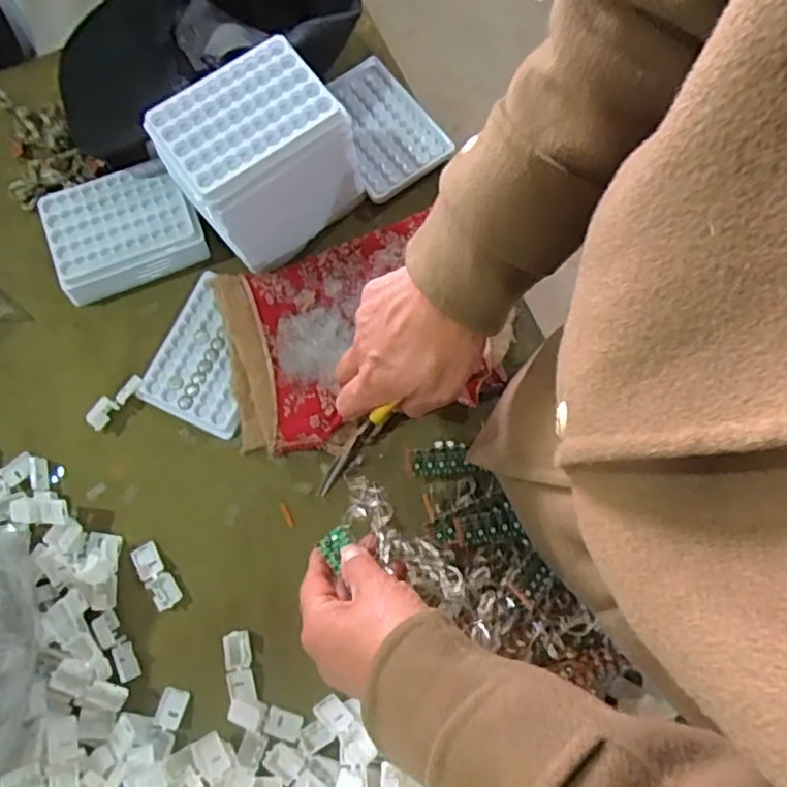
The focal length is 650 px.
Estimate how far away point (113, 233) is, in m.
0.564
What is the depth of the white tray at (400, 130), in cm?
62.0
